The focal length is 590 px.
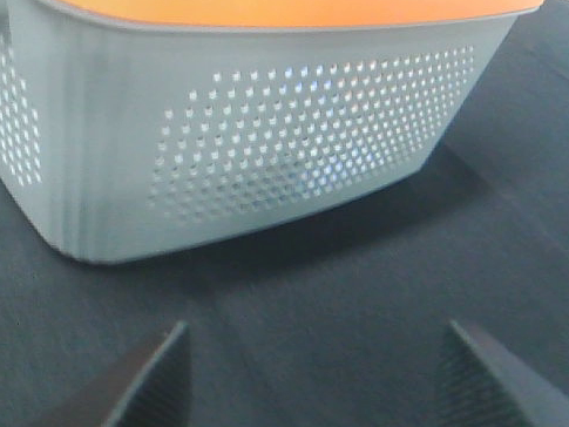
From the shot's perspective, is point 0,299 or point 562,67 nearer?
point 0,299

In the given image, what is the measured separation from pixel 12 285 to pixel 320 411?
0.565 ft

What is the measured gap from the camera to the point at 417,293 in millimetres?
386

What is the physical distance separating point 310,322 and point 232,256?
63 millimetres

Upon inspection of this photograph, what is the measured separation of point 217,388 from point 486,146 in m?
0.34

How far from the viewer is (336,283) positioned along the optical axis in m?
0.37

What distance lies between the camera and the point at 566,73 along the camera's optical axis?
2.252ft

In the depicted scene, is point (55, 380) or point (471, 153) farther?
point (471, 153)

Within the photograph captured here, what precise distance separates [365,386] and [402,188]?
180 mm

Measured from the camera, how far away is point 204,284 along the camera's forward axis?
1.126 ft

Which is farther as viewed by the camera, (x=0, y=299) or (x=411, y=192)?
(x=411, y=192)

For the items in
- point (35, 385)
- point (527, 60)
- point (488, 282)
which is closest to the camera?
point (35, 385)

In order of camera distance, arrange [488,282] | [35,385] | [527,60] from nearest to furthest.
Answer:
[35,385]
[488,282]
[527,60]

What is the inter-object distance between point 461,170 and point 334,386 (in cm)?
24.5

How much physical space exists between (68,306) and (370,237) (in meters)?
0.20

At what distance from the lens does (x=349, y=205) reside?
425mm

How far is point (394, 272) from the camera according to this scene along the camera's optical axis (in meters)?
0.39

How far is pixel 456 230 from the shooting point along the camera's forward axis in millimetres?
440

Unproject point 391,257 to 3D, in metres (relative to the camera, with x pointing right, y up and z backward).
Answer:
(0.074, -0.030, -0.402)

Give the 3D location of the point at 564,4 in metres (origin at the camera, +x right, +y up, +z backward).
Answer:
(0.423, 0.316, -0.872)

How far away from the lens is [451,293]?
39.4cm

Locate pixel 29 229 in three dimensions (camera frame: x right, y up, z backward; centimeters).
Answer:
(-14.1, -0.9, -33.7)

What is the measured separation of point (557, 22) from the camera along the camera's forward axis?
2.642 feet
